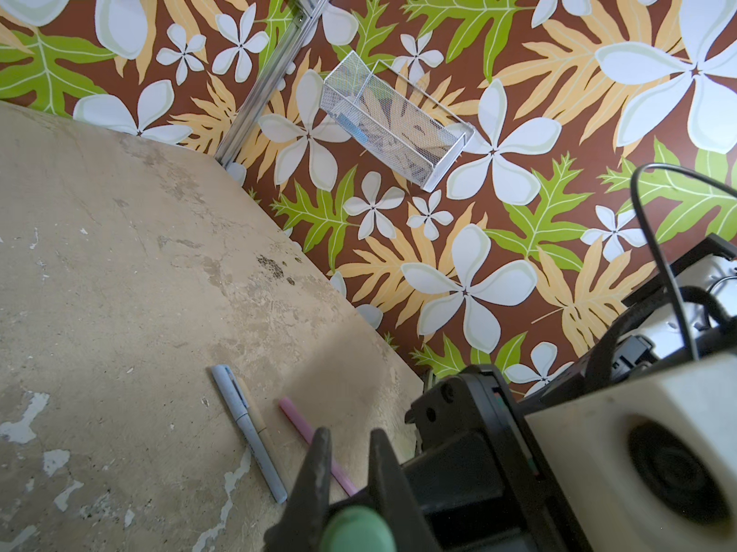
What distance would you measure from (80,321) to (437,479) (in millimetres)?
315

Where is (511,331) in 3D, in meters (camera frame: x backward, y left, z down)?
(-0.688, -0.304, 0.111)

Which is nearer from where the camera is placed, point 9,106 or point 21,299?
point 21,299

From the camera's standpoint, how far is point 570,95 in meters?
0.59

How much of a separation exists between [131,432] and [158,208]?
32.1 centimetres

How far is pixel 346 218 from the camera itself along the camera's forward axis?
2.459 ft

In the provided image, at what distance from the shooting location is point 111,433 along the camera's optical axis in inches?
8.66

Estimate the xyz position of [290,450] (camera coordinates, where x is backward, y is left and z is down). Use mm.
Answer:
(-324, 84, 172)

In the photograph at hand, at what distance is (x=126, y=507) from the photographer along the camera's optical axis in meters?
0.20

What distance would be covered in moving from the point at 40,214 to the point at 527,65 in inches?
30.45

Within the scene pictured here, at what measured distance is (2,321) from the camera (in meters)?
0.21

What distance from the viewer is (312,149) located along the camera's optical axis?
746 mm

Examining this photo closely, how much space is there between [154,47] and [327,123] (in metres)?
0.35

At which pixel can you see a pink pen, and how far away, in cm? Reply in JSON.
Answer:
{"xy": [298, 420], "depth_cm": 34.9}

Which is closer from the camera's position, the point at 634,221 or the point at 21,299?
the point at 21,299

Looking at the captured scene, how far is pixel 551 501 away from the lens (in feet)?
0.38

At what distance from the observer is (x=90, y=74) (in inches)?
17.72

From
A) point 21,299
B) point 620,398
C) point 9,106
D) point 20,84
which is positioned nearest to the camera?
point 620,398

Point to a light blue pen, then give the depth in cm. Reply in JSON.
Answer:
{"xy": [249, 431], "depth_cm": 29.5}
